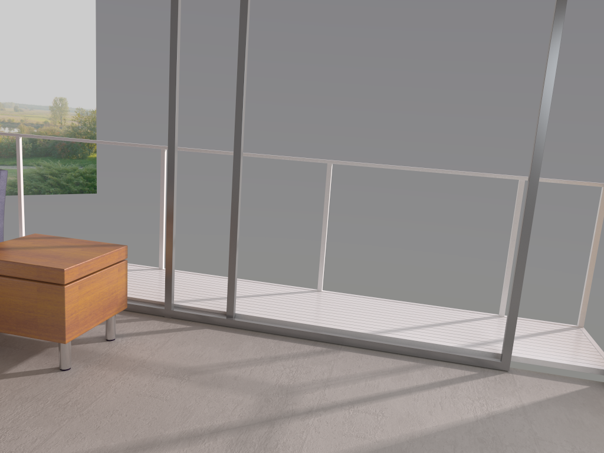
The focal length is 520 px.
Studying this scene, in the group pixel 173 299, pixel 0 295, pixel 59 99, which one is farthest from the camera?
pixel 59 99

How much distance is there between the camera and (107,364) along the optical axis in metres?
2.80

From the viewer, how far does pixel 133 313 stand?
11.6 feet

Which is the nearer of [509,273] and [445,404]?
[445,404]

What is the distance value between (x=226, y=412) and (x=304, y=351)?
0.81m

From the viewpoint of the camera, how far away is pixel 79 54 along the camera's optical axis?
21.8m

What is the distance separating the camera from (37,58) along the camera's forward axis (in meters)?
20.8

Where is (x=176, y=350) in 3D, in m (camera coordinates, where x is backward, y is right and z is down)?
(-3.02, -0.73, 0.72)

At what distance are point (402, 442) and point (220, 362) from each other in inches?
43.6

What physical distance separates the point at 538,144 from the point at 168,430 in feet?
7.63

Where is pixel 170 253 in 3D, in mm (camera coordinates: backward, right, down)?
(-3402, -854, 175)

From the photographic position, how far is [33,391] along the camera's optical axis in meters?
2.48

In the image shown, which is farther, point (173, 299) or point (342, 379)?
point (173, 299)

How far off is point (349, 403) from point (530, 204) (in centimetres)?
144

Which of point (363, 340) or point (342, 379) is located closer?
point (342, 379)

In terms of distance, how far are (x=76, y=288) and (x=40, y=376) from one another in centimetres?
47

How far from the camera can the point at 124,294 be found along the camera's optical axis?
3084 mm

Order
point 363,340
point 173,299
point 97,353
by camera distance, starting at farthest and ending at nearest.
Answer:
1. point 173,299
2. point 363,340
3. point 97,353

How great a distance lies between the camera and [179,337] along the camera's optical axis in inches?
126

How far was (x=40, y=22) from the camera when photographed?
2066 cm

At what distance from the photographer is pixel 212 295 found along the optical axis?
3765 mm

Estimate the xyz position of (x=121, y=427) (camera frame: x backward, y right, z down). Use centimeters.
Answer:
(-224, -77, 86)

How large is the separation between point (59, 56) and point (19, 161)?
1952cm
